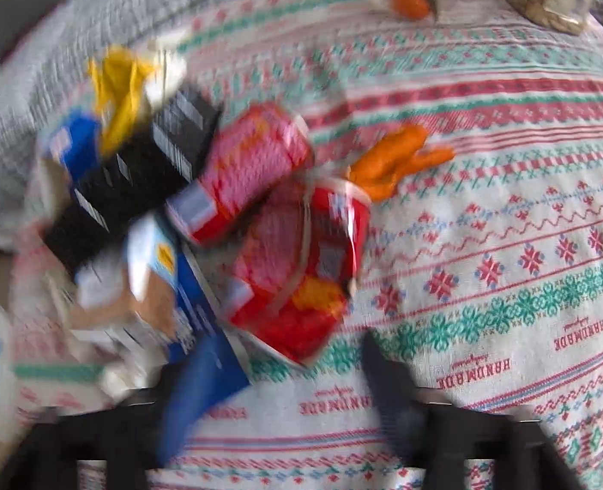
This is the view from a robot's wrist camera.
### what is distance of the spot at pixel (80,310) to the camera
13.8 centimetres or so.

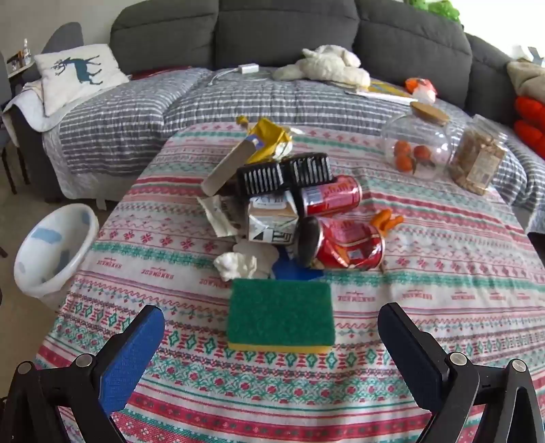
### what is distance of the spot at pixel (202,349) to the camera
19.3 centimetres or so.

